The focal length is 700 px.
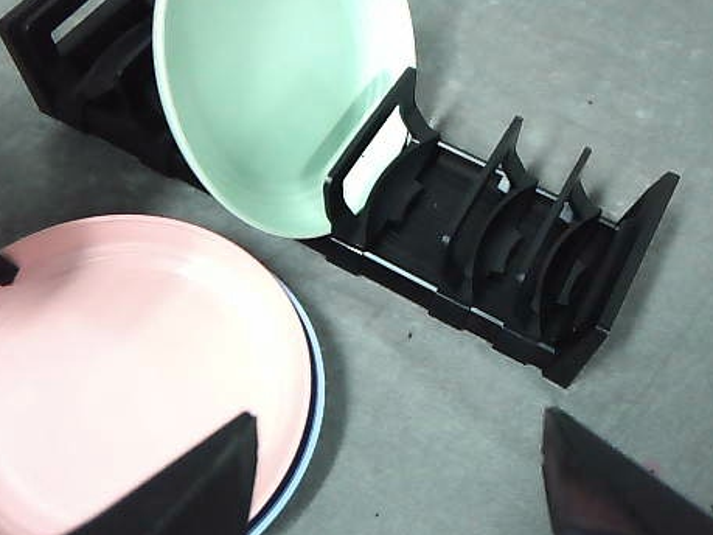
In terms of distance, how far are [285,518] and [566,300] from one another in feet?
0.676

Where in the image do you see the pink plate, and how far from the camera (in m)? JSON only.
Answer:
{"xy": [93, 378], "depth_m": 0.409}

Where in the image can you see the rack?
(511, 269)

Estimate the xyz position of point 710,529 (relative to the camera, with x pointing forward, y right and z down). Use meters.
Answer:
(0.078, 0.040, 0.030)

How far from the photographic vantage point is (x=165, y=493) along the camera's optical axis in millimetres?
94

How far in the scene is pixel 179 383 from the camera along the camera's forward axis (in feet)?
1.340

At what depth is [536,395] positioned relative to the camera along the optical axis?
1.349ft

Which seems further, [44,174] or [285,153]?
[44,174]

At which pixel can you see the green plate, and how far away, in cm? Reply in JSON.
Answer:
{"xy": [280, 50], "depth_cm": 42.3}

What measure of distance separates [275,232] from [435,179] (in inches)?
5.28

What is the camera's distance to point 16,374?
1.339 feet

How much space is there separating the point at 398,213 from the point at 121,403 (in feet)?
0.660

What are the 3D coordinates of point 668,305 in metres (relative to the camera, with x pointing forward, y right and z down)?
(0.441, 0.201, 0.025)

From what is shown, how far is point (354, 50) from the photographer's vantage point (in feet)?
1.528

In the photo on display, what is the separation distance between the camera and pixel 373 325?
1.419 ft

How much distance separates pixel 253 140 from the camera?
0.414m

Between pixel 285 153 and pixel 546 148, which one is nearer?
pixel 285 153

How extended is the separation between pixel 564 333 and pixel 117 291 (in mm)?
268

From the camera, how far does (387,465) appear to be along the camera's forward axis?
15.39 inches
